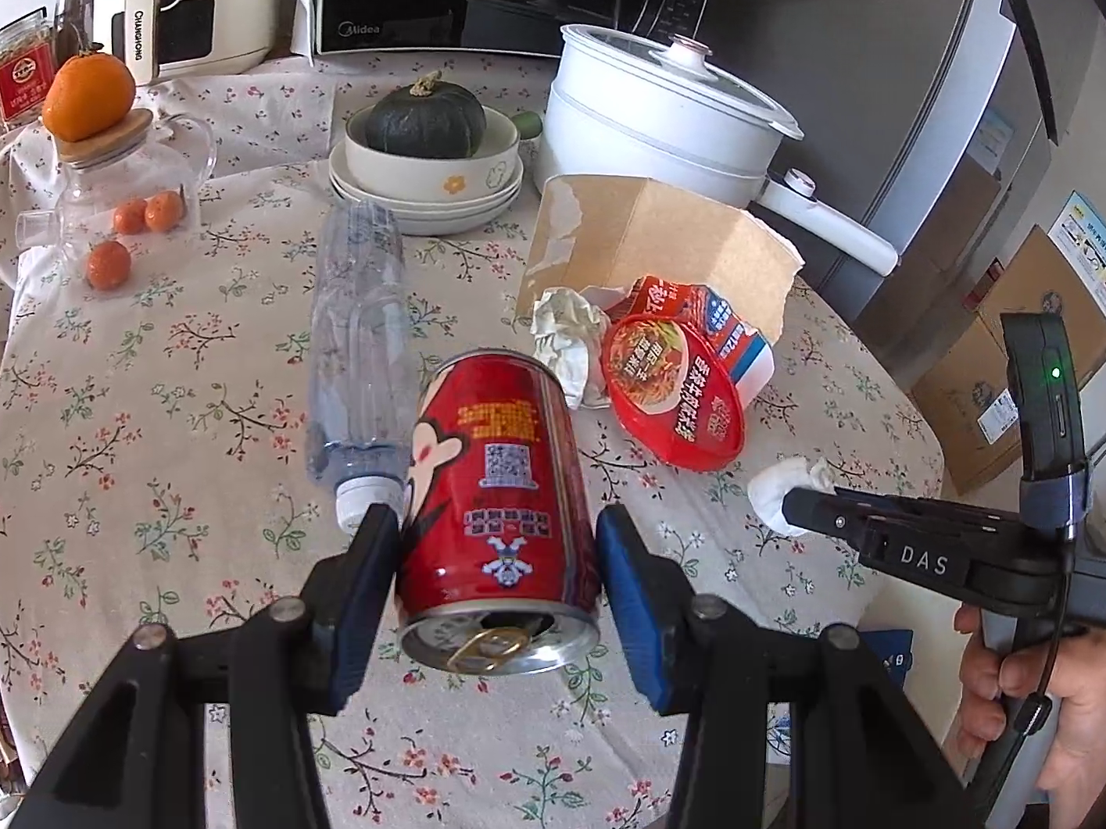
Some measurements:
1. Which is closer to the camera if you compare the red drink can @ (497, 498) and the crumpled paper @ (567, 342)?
the red drink can
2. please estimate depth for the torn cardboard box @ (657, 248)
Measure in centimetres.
Close to 30.4 centimetres.
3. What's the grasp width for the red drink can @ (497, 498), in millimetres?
Something like 43 millimetres.
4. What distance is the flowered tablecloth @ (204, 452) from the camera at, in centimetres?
It's about 23.7 centimetres away.
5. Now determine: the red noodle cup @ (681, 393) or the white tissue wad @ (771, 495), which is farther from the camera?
The red noodle cup is deeper.
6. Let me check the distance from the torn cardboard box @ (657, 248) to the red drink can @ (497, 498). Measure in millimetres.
About 260 millimetres, straight-line.
